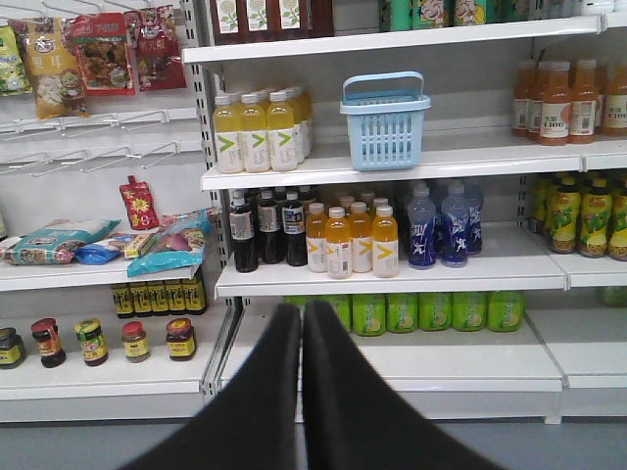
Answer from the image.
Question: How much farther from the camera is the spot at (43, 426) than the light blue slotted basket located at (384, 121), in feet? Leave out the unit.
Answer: 1.1

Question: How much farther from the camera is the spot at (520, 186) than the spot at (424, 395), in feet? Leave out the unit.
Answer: 0.6

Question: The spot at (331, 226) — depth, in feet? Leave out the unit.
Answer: 4.0

